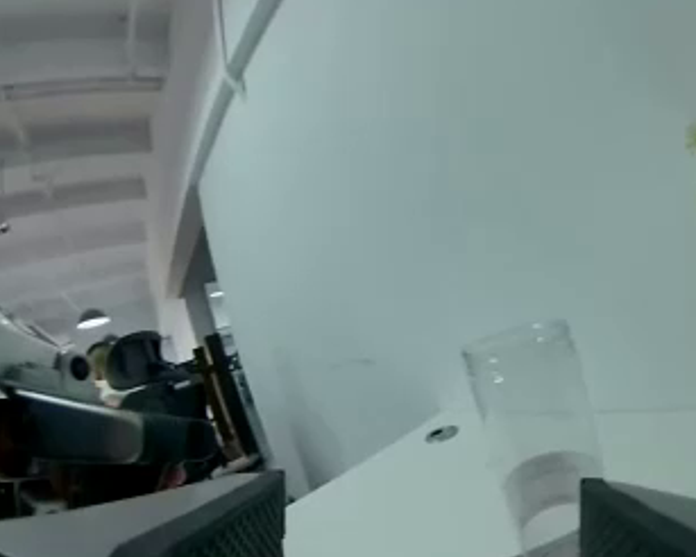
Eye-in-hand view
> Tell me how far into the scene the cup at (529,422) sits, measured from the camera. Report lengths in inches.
6 inches.
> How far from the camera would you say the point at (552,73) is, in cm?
40 centimeters.
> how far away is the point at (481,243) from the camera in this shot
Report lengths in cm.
57 centimeters.
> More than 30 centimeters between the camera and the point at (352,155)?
Yes.
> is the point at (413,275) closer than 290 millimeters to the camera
No.
